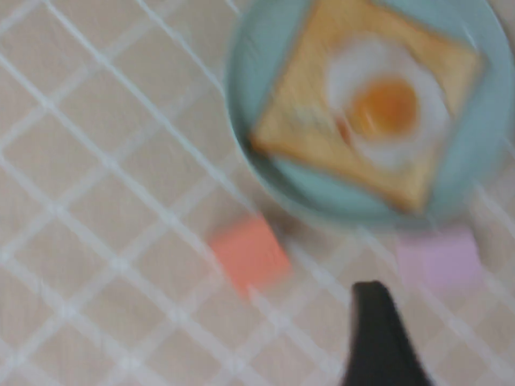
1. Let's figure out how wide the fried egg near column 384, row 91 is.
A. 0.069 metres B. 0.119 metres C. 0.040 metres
A
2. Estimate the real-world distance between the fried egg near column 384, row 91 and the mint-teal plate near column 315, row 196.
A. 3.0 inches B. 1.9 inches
A
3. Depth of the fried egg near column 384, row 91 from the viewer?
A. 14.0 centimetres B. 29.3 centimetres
B
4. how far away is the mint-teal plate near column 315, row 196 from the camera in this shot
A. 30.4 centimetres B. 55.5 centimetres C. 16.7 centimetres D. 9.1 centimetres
A
